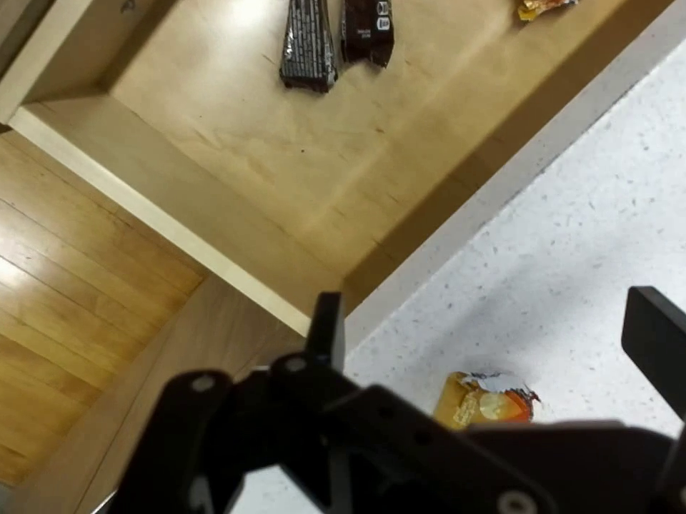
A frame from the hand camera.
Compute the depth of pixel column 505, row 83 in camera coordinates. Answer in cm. 34.8 cm
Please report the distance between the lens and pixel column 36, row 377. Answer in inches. 51.5 in
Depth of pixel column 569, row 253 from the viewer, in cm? 23.3 cm
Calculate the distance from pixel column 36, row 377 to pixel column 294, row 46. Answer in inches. 50.2 in
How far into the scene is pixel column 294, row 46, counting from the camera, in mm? 323 mm
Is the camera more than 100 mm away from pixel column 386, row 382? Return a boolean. True
